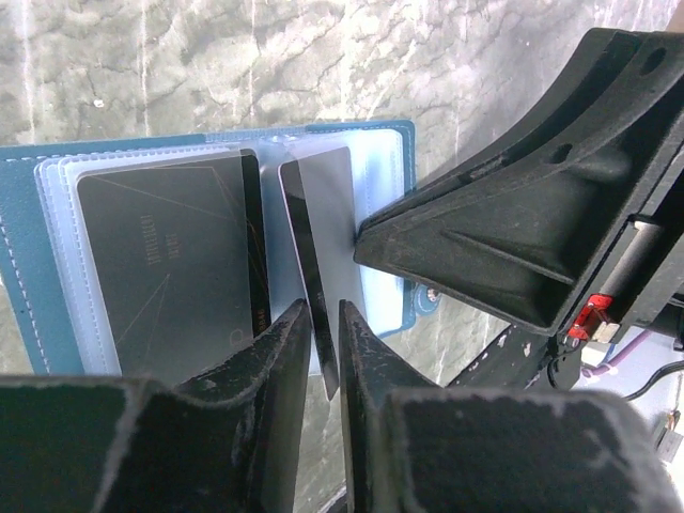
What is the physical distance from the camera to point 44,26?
109 millimetres

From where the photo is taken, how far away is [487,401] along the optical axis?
0.032 m

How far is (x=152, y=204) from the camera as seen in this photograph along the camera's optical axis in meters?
0.119

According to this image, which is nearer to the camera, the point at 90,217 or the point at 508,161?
the point at 90,217

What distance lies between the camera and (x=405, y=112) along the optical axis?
19.3 centimetres

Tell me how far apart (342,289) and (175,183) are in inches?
3.07

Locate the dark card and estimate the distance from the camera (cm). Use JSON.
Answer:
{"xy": [160, 267], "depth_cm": 12.4}

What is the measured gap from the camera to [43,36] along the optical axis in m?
0.110

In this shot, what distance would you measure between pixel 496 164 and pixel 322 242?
74mm

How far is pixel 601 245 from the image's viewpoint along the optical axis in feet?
0.445

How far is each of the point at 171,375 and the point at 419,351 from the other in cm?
14.4

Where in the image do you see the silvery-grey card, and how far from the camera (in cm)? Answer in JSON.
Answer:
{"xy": [329, 203], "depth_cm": 16.2}

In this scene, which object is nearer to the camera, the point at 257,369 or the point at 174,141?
the point at 257,369

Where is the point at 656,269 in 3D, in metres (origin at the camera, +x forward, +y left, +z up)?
(0.132, -0.101, -0.003)

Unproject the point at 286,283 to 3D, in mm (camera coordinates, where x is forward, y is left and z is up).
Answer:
(154, 20, -9)

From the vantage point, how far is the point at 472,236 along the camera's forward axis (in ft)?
0.504

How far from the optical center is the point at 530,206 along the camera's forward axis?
0.477 feet

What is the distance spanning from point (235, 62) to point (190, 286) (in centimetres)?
7.7

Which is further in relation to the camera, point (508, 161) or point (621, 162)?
point (508, 161)
